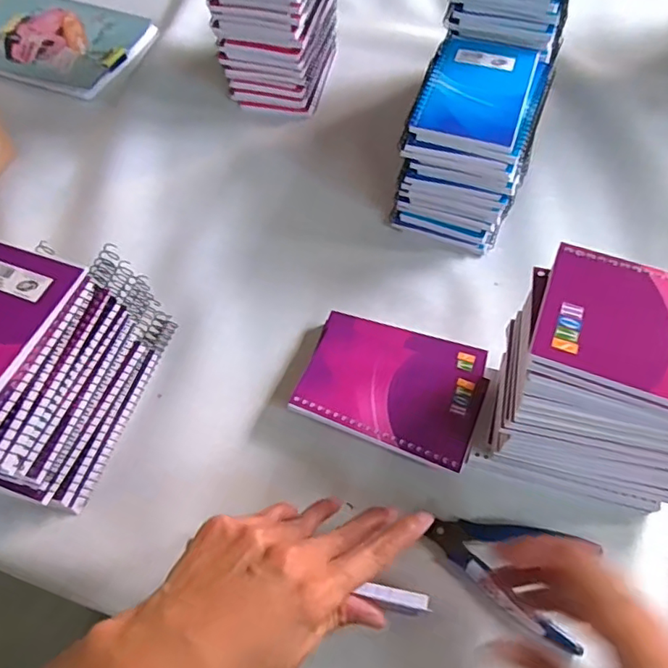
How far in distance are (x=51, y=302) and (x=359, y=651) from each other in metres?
0.291

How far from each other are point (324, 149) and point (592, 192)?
0.276 meters

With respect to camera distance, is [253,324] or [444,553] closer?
[444,553]

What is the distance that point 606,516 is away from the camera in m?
0.386

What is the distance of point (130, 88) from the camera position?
0.653 metres

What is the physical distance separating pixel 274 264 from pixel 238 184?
115 millimetres

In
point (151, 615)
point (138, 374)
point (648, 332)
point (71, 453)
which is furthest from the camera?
point (138, 374)

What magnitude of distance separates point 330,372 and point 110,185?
0.324m

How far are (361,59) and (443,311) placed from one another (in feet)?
1.256

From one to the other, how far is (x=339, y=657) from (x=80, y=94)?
0.636 m

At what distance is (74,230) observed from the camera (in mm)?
526

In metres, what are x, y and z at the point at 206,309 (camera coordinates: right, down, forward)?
(-0.111, -0.022, 0.483)

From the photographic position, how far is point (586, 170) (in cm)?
56.6

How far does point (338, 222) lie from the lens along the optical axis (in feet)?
1.765

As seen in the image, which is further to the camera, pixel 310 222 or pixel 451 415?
pixel 310 222

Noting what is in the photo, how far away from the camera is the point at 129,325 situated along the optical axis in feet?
1.358

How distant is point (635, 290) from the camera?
1.010ft

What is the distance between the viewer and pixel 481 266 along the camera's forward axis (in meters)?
0.508

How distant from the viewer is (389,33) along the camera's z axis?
2.350 feet

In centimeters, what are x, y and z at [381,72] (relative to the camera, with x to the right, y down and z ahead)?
(5.8, -32.1, 67.8)

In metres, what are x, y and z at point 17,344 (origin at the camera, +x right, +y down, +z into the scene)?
(-0.187, 0.006, 0.327)

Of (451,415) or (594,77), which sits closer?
(451,415)

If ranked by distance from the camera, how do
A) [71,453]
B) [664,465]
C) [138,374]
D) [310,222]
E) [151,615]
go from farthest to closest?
[310,222] → [138,374] → [71,453] → [664,465] → [151,615]
